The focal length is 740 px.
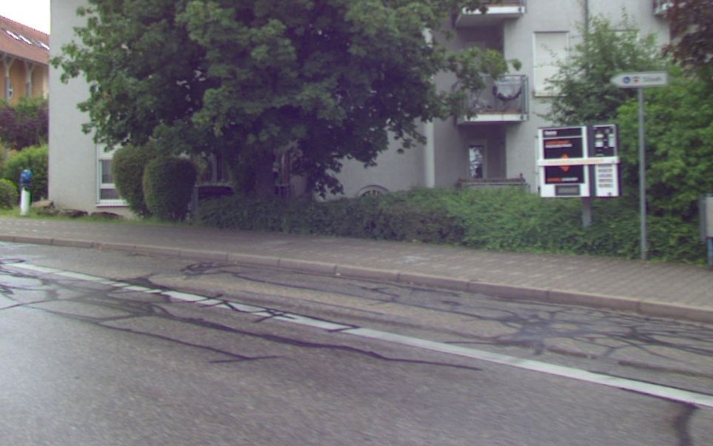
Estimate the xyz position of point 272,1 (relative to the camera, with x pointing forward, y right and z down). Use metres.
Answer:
(11.55, -1.34, -3.44)

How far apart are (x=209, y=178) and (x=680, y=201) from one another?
509 inches

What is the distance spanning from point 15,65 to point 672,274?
52.7m

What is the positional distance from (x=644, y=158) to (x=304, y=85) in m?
5.48

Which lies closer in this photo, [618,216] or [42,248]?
[618,216]

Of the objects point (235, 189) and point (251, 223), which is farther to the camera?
point (235, 189)

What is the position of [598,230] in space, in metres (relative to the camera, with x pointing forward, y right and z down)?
(11.13, 3.56, 0.09)

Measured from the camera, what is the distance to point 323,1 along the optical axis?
12.1 meters

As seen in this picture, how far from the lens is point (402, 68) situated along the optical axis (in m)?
12.8

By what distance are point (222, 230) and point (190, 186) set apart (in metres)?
1.91

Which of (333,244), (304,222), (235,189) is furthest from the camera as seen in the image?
(235,189)

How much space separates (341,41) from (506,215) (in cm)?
409

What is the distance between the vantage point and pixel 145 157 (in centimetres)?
1757

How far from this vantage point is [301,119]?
42.1 ft

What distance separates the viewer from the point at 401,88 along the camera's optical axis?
13.5 m

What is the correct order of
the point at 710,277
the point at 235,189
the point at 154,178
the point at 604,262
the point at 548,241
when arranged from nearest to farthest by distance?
the point at 710,277, the point at 604,262, the point at 548,241, the point at 154,178, the point at 235,189

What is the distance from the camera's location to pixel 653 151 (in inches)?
419

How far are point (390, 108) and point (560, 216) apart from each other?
19.8 feet

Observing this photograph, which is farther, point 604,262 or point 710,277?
point 604,262

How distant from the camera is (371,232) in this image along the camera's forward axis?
13.1 metres

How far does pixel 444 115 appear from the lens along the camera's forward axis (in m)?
13.9

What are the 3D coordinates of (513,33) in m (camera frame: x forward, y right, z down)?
(19.69, 4.24, -4.96)

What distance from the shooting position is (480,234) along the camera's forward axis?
468 inches
